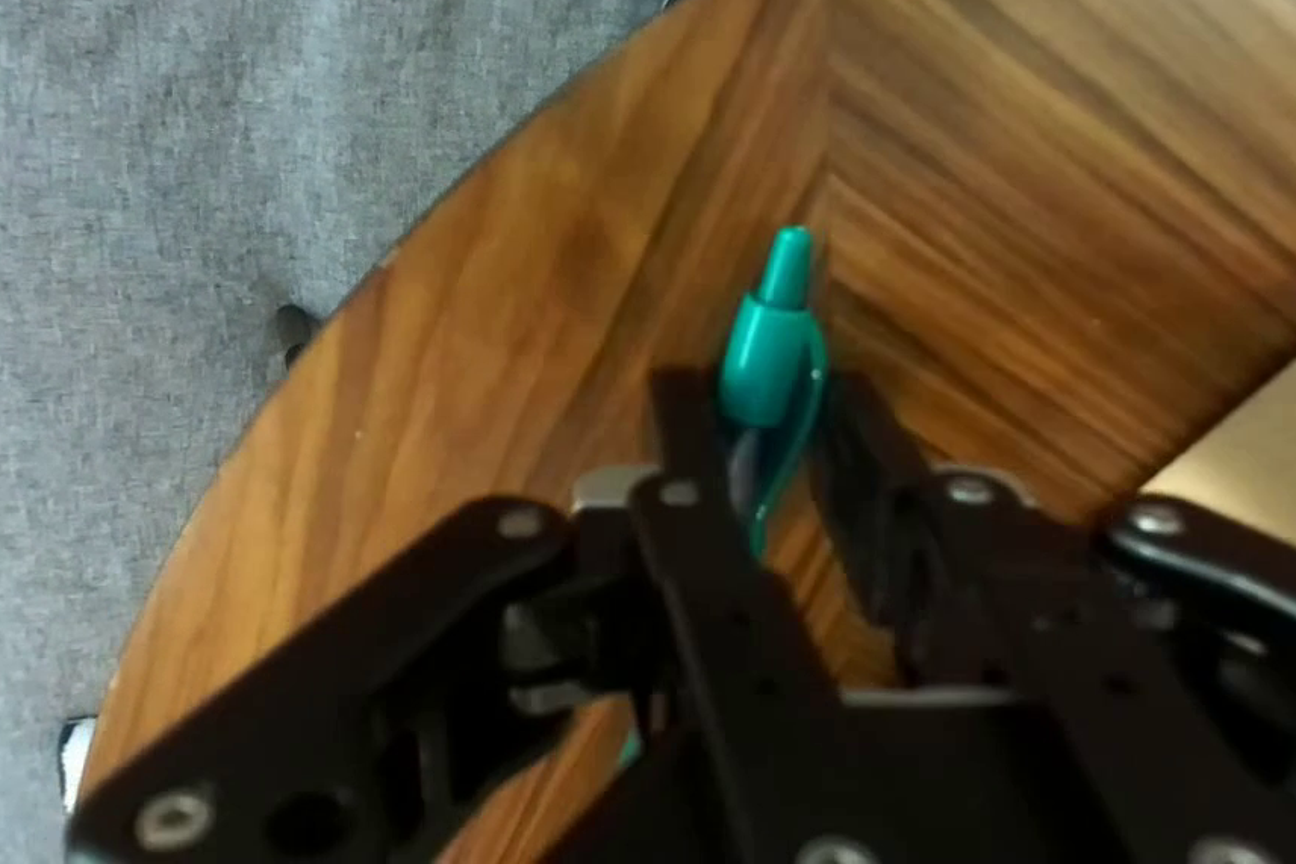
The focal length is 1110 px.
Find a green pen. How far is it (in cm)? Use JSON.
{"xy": [775, 357], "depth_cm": 16.1}
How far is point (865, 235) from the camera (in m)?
0.16
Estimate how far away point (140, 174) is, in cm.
62.0
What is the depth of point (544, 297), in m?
0.16
